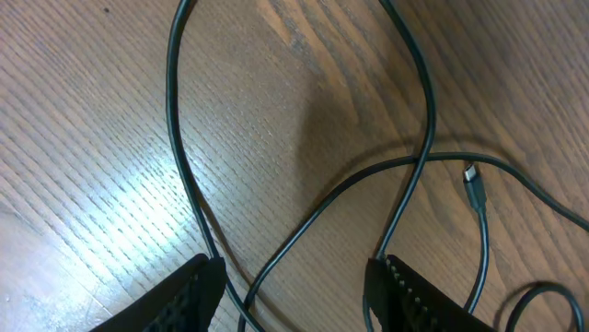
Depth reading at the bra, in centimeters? Not visible.
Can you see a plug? Yes.
